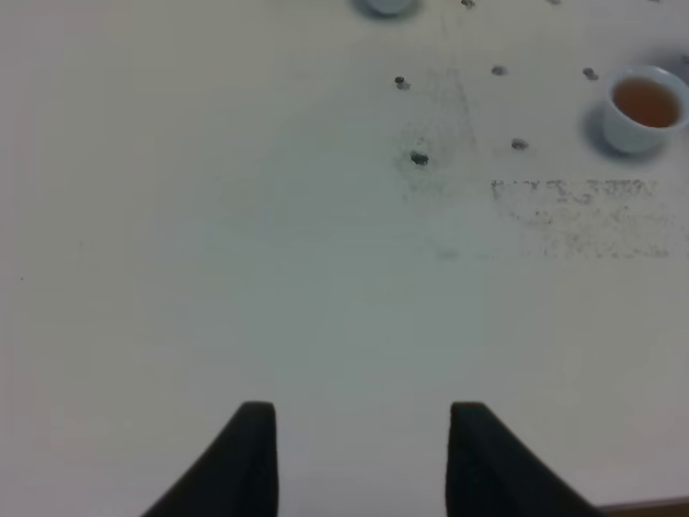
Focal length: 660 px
Is distance camera to the spot at pixel x=498, y=249 smaller than 20 cm? Write 1 for yes and 0 for no.

0

Compare the spot at pixel x=498, y=426 with the spot at pixel x=595, y=480: which one is closer to the camera?

the spot at pixel x=498, y=426

I'd like the distance from the camera to the spot at pixel x=452, y=228.

36.3 cm

What depth would a depth sensor at the camera report for the spot at pixel x=441, y=319?

33.4 cm

Please give distance of the spot at pixel x=498, y=249 from the spot at pixel x=441, y=319.

5.4 cm

Looking at this photo, what's the depth of the spot at pixel x=126, y=46?

42.8 cm

